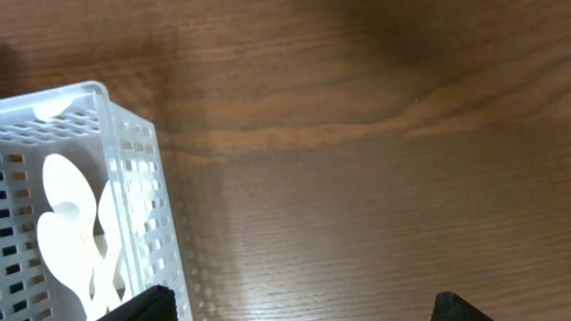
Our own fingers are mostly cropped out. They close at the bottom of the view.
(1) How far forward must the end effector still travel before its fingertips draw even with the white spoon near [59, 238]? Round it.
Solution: 7 inches
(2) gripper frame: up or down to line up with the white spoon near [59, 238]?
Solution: down
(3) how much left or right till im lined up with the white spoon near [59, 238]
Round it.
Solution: 7 inches left
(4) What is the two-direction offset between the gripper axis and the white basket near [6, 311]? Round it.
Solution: 8 inches left, 5 inches down
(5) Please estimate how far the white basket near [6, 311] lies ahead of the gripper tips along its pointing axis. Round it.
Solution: 5 inches
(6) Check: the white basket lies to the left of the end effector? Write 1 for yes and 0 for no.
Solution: 1
